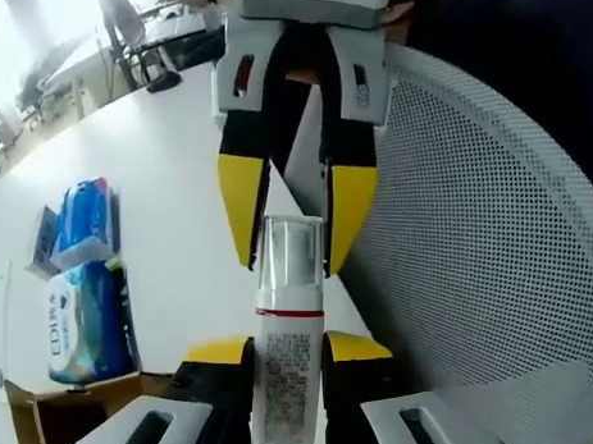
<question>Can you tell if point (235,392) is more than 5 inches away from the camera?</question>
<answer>No</answer>
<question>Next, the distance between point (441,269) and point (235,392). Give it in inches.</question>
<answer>7.9</answer>
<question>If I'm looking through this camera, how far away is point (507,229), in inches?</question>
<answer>6.1</answer>
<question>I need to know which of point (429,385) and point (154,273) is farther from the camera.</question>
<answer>point (154,273)</answer>
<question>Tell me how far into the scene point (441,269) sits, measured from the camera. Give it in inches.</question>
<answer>8.2</answer>
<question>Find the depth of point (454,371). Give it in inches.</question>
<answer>7.3</answer>
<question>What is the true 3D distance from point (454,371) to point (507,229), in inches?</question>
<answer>5.2</answer>
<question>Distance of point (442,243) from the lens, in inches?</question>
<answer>8.1</answer>
